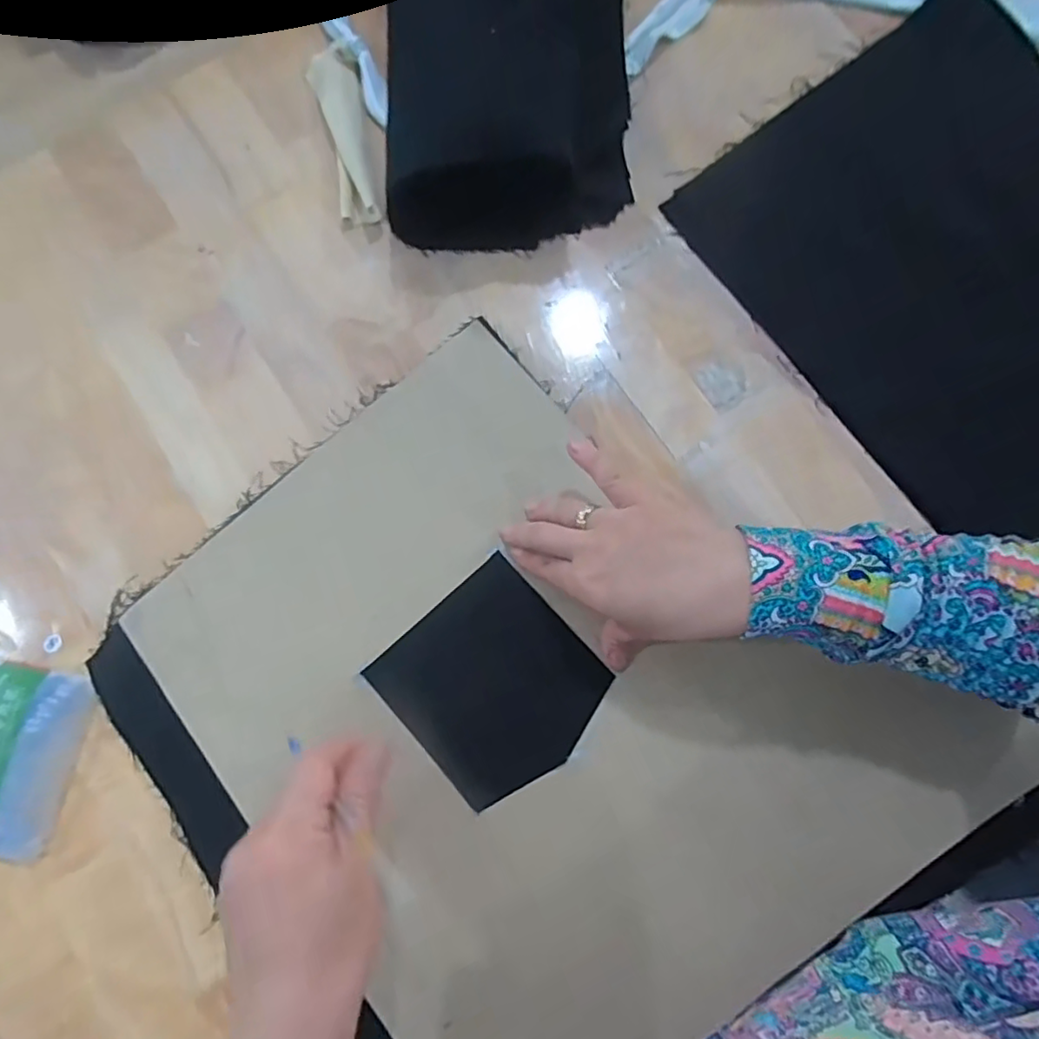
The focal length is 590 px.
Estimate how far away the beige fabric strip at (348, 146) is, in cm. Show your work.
Opposite edges: (325, 48), (370, 225)
Actual span ≈ 14.2 cm
Span in the image = √((370 − 325)² + (225 − 48)²) = 183 px
Depth = focal length × actual span ÷ span in the image = 590 × 14.2 ÷ 183 = 45.8 cm
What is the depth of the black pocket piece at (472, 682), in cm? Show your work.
Opposite edges: (428, 611), (564, 764)
Actual span ≈ 12.8 cm
Span in the image = √((564 − 428)² + (764 − 611)²) = 205 px
Depth = focal length × actual span ÷ span in the image = 590 × 12.8 ÷ 205 = 36.8 cm
